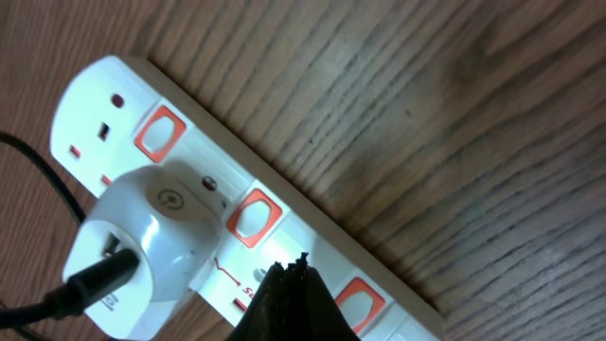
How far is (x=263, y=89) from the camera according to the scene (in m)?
0.14

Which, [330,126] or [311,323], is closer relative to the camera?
[311,323]

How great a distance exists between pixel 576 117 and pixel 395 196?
0.07 meters

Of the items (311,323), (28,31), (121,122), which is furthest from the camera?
(28,31)

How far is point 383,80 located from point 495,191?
6.1 cm

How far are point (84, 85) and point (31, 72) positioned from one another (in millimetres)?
79

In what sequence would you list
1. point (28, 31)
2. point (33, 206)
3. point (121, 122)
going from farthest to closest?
point (33, 206)
point (28, 31)
point (121, 122)

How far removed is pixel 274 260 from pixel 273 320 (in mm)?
67

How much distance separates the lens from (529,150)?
11.0cm

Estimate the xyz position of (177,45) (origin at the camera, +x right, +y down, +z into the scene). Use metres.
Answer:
(-0.058, -0.058, 0.144)

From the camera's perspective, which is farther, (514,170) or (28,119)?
(28,119)

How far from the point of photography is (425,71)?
114 mm

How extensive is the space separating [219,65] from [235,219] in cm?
7.0

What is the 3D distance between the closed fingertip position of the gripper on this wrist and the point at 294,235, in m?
0.03

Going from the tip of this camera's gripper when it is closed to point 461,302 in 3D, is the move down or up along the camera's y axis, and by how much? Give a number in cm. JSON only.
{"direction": "down", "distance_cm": 2.3}

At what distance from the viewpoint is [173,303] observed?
114mm

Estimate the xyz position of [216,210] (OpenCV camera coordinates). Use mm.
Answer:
(-35, 17, 127)

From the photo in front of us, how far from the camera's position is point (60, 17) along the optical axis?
16.1 centimetres

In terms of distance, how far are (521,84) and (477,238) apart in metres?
0.06

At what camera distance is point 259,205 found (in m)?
0.13

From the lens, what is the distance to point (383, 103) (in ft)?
0.40

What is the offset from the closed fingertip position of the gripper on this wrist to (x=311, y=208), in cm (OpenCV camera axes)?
(0.5, -1.7, 4.1)

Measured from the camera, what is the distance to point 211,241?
11.0 centimetres

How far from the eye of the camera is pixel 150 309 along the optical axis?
0.11 m

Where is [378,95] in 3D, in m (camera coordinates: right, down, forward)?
(0.031, -0.029, 0.122)

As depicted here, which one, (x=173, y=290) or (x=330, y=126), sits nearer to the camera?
(x=173, y=290)

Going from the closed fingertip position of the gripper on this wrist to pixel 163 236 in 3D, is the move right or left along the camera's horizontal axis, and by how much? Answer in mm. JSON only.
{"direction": "left", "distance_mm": 45}
